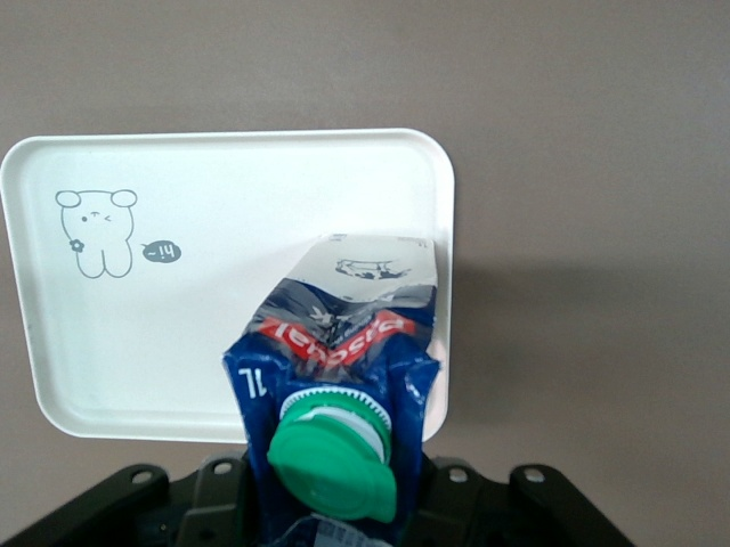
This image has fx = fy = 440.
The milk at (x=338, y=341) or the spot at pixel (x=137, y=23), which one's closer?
The closer one is the milk at (x=338, y=341).
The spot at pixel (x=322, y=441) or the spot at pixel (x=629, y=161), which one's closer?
The closer one is the spot at pixel (x=322, y=441).
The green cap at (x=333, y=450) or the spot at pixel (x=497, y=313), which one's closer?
The closer one is the green cap at (x=333, y=450).
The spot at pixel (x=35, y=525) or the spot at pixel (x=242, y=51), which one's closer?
The closer one is the spot at pixel (x=35, y=525).
